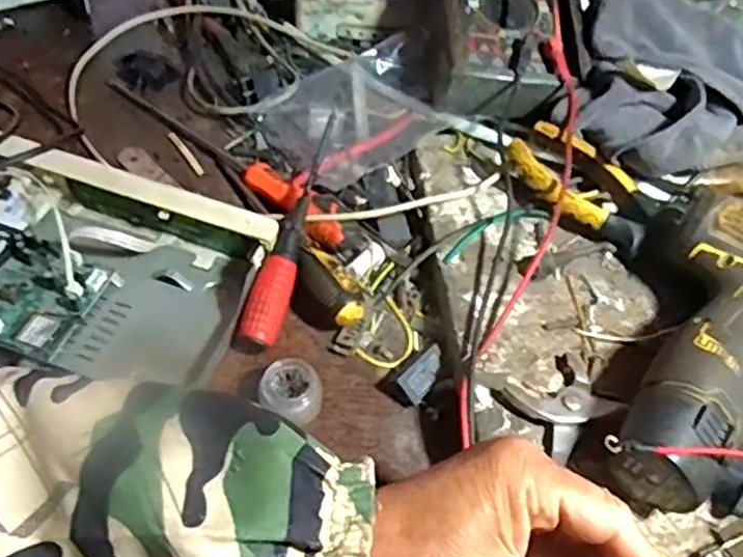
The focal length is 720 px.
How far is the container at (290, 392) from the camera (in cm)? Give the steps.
Endpoints: (293, 357), (293, 423)
Real span ≈ 3.7 cm
Apparent span = 423 − 357 = 66 px
Depth = focal length × real span ÷ apparent span = 720 × 3.7 ÷ 66 = 40.4 cm
